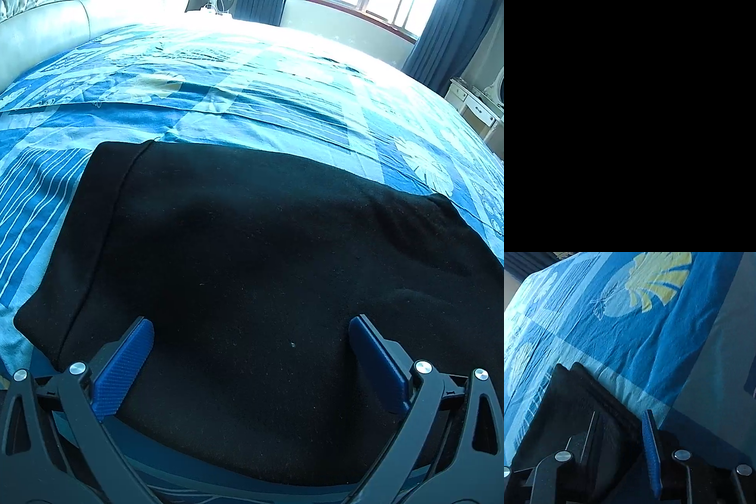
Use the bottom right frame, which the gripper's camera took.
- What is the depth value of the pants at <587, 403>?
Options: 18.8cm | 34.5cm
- 18.8cm
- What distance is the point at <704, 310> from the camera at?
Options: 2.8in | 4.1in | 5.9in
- 5.9in
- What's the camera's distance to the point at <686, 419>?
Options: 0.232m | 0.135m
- 0.135m
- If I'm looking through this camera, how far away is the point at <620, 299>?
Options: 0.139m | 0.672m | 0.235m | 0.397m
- 0.235m
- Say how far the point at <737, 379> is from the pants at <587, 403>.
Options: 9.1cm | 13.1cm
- 13.1cm
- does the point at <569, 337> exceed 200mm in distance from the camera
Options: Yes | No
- Yes
